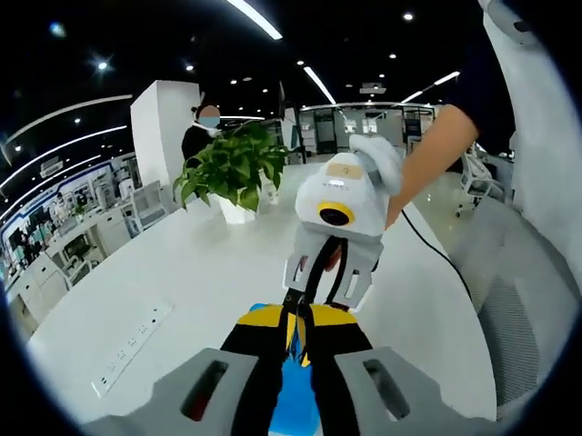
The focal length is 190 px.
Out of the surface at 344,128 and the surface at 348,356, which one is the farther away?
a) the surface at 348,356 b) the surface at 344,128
b) the surface at 344,128
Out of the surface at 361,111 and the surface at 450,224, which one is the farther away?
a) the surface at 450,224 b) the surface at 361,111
b) the surface at 361,111
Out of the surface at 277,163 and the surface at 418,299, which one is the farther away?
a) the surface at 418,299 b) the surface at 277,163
b) the surface at 277,163
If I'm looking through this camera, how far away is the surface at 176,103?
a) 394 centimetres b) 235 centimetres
b) 235 centimetres
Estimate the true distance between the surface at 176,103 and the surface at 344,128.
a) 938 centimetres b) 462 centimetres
b) 462 centimetres
